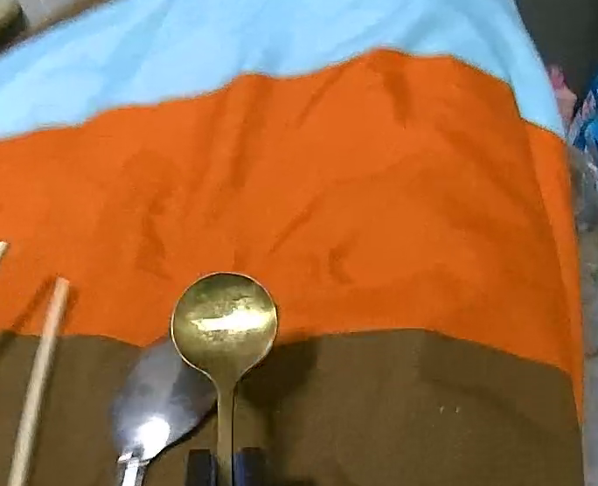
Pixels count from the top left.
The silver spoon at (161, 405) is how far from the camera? Depth: 15.4cm.
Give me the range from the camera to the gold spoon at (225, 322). It's about 13.9cm away.
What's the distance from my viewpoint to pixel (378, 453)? The depth is 13.4cm.
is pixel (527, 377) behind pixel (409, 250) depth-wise No
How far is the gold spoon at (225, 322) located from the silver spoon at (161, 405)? 3.9cm
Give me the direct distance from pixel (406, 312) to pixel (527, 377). Best guess: 4.3cm.
